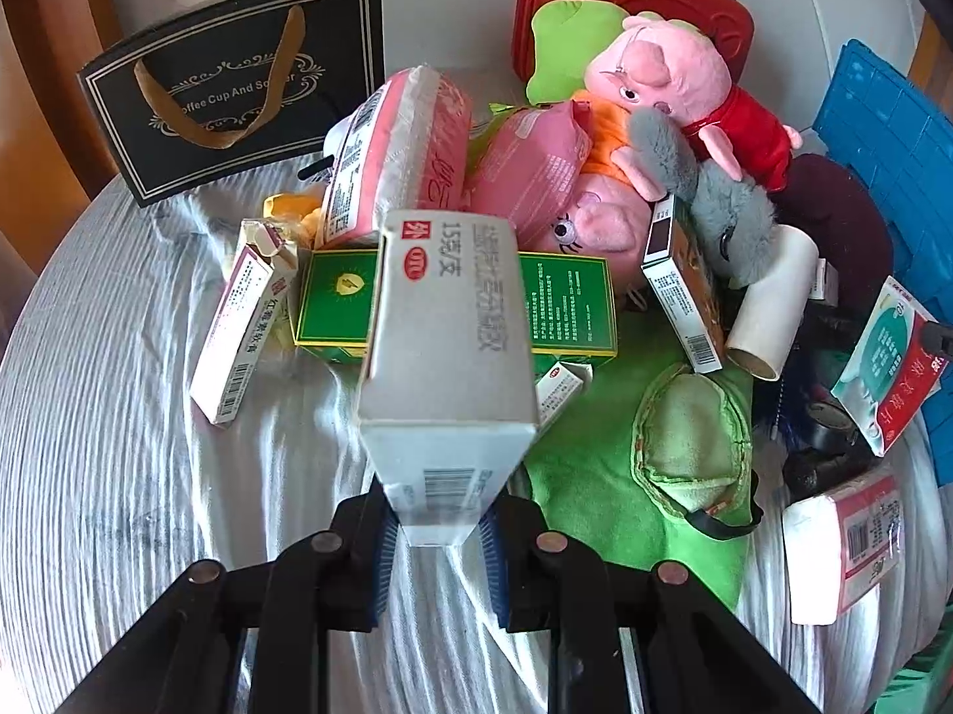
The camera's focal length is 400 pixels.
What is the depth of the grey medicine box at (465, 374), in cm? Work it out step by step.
True size ≈ 2.2 cm
Endpoints: (359, 385), (532, 368)
Size in pixels = √((532 - 359)² + (385 - 368)²) = 174 px
Depth = focal length × true size / size in pixels = 400 × 2.2 / 174 = 5.1 cm
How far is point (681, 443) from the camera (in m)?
0.197
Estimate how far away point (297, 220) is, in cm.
24.1
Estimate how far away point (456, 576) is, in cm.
18.0
